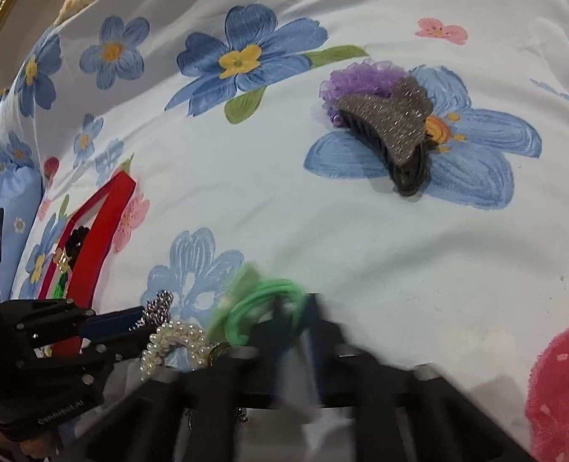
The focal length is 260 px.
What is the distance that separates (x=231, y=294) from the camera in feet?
0.458

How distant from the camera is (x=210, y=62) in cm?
37.5

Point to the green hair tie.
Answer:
[261,308]

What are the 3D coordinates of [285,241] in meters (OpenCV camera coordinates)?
(0.000, 0.006, 0.151)

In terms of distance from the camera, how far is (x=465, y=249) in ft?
0.339

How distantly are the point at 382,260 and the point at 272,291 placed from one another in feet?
0.188

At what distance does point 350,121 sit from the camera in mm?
174

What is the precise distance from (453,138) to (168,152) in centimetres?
30.1

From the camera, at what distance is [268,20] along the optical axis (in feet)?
1.111

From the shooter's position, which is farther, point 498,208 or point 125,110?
point 125,110

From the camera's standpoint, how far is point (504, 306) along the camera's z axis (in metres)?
0.081

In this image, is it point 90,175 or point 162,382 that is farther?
point 90,175

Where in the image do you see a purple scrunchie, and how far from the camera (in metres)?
[354,77], 0.183 metres

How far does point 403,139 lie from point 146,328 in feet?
0.663

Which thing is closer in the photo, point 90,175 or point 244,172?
point 244,172

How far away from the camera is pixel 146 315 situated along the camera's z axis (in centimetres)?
16.4

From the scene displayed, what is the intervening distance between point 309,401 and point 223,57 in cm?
47.6

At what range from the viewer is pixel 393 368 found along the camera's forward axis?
7.0cm

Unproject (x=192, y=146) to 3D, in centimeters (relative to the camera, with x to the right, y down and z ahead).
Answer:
(-10.4, -9.5, 26.8)
